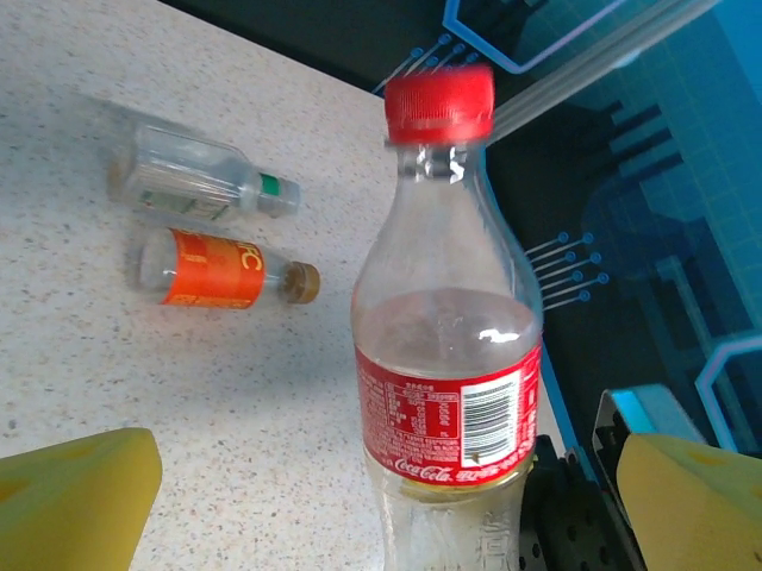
Is it a move to the right to line the TCP up with the green cap at pixel [272, 186]? True or false?
False
The orange-labelled bottle at pixel [214, 264], left of the hand or right of it?
Left, as far as I can tell.
Camera distance of the orange-labelled bottle at pixel [214, 264] in mm?
It's roughly 350 mm from the lens.
